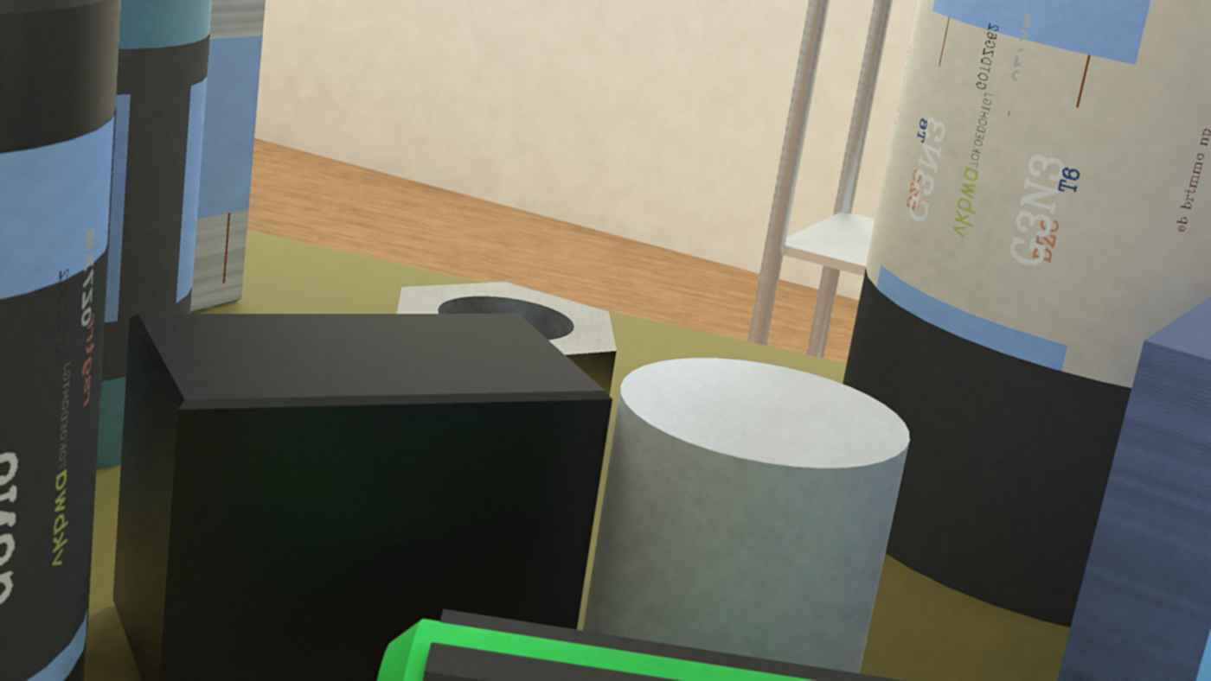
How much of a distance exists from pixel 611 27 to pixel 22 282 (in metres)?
3.736

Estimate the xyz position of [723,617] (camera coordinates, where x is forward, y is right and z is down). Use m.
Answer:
(0.206, 0.014, 0.033)

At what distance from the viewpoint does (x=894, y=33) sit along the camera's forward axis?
3.545 meters

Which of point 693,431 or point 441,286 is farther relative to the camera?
point 441,286

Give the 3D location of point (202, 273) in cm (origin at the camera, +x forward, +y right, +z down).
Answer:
(34.5, -8.1, -1.3)

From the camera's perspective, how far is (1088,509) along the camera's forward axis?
0.854 feet

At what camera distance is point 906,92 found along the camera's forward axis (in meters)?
0.282

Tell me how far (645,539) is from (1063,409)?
3.21 inches

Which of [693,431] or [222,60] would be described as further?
[222,60]

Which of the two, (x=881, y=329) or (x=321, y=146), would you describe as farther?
(x=321, y=146)

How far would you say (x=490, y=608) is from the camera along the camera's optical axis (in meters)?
0.218

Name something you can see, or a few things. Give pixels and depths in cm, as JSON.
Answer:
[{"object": "block", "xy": [345, 486], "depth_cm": 20.3}]

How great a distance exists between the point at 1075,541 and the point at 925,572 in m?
0.026

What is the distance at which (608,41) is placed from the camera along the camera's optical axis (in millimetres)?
3841

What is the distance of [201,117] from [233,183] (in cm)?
7.3

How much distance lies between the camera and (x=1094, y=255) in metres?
0.251

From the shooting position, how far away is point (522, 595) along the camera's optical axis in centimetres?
21.9

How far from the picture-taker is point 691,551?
0.205 meters
